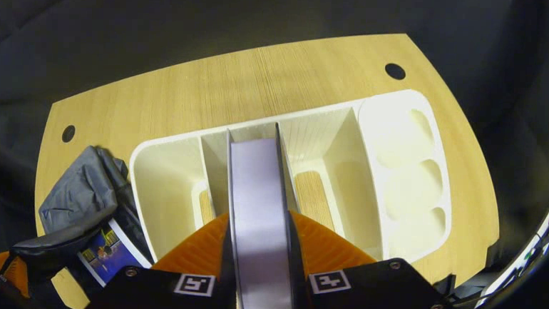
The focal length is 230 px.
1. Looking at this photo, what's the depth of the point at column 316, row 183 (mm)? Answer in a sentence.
The distance between the lens and the point at column 316, row 183 is 385 mm.
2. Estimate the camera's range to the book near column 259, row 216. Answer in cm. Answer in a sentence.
The book near column 259, row 216 lies at roughly 14.1 cm from the camera.
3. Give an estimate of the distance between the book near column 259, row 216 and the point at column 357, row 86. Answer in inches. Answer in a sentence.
The direct distance between the book near column 259, row 216 and the point at column 357, row 86 works out to 16.4 in.
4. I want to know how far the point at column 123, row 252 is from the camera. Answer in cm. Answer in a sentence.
The camera sees the point at column 123, row 252 at a depth of 31.0 cm.
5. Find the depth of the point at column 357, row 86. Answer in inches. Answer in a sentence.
The depth of the point at column 357, row 86 is 17.7 in.
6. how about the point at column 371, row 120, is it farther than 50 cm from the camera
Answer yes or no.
No
